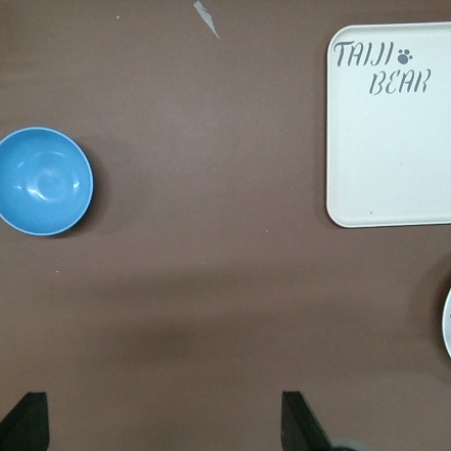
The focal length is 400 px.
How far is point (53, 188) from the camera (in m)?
0.535
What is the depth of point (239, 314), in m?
0.571
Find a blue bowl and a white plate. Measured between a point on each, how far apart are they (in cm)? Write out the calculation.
Blue bowl: at (39, 174), depth ≈ 52.9 cm
White plate: at (420, 101), depth ≈ 53.5 cm
Gap across the image ≈ 52.6 cm
Depth gap = 53.5 - 52.9 = 0.6 cm
Total distance = √(gap across the image² + depth gap²) = √(52.6² + 0.6²) = 52.6 cm
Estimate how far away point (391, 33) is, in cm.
52.3
